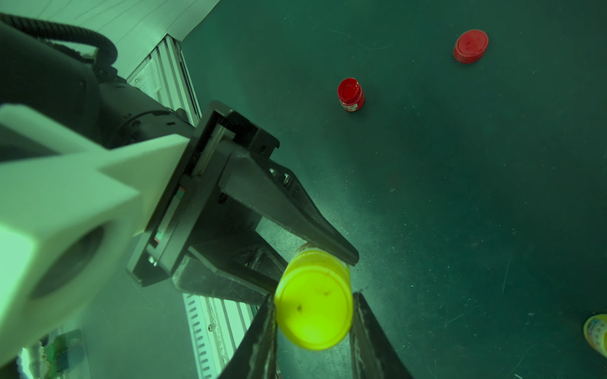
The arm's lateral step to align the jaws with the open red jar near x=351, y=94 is 2 inches to the right.
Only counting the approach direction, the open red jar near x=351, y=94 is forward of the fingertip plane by 10 inches.
